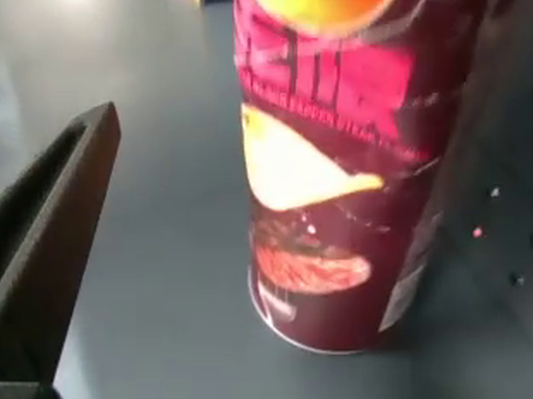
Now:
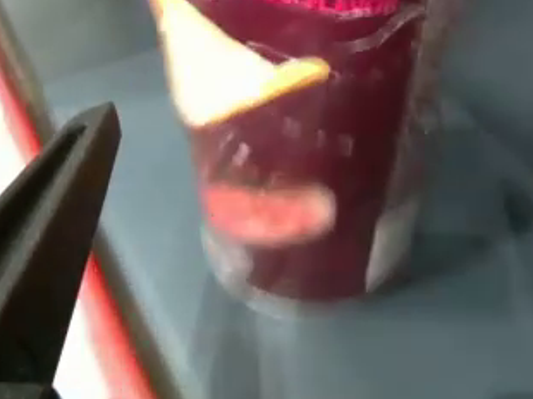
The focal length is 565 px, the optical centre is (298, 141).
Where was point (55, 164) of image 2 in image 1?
on the gripper
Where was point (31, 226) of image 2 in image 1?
on the gripper
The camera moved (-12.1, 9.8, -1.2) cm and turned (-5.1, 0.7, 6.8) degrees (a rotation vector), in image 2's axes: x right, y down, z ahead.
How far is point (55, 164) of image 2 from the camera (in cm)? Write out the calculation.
Match in image 1: it moves with the camera, so can't triangulate
Depth ≈ 10.0 cm
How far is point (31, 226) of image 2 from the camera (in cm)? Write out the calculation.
Match in image 1: it moves with the camera, so can't triangulate
Depth ≈ 8.6 cm
